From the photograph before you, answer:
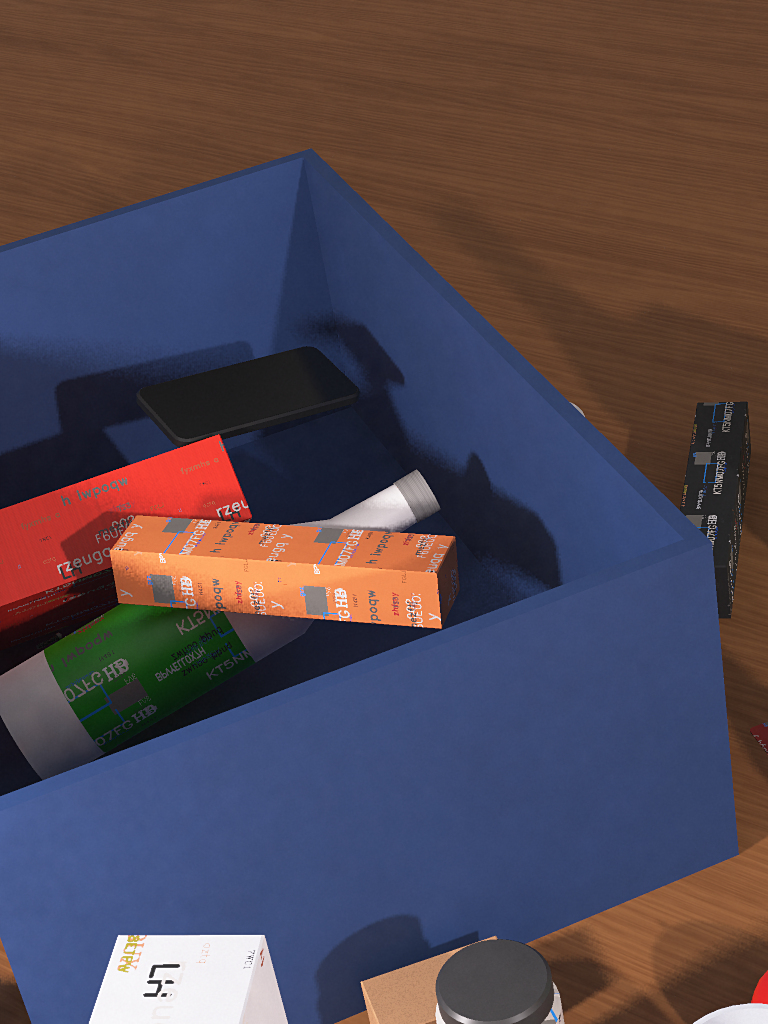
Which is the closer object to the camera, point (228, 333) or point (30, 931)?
point (30, 931)

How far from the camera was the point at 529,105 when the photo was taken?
6.887 ft

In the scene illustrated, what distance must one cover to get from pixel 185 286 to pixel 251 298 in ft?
0.178

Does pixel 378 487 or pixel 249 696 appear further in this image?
pixel 378 487

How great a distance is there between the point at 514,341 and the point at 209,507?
43.8 cm

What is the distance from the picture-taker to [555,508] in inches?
49.97

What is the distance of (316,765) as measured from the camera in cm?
105.3

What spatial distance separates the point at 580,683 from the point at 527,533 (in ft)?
0.849

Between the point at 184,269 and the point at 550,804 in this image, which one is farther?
the point at 184,269

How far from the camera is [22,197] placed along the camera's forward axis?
6.917 feet

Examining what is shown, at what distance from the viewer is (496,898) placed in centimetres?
114.6

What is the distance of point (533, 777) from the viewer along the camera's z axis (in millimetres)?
1113

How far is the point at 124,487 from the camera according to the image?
136.1cm

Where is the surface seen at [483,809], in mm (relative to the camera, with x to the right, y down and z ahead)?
(52, 156, 1110)

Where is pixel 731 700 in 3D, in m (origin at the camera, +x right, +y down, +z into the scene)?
(0.216, 0.117, 1.313)

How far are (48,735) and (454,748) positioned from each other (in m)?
0.325

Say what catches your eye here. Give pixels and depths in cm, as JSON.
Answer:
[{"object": "phone", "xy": [247, 396], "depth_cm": 142.8}]

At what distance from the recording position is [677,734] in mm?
1137
